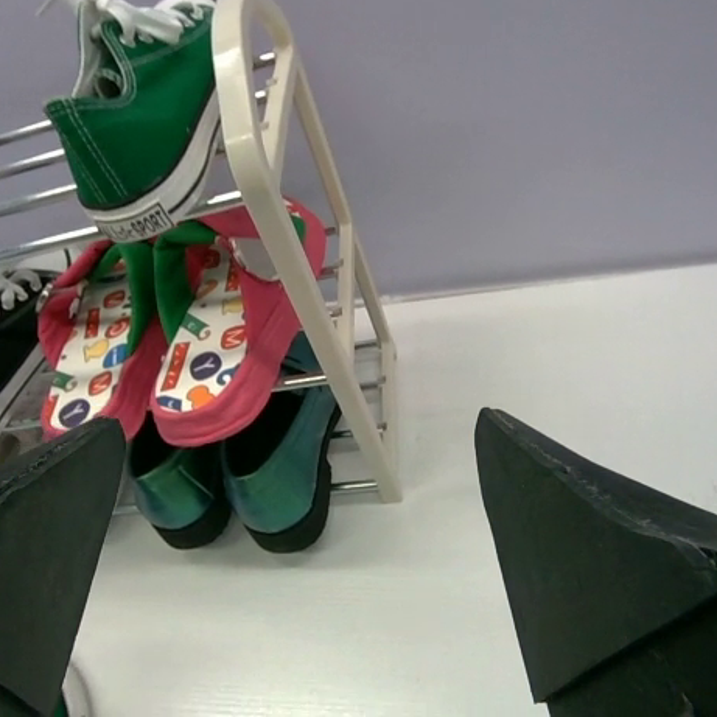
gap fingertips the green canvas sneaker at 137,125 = 22 centimetres
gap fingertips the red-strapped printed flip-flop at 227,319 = 32 centimetres
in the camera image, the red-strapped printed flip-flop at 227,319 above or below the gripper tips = above
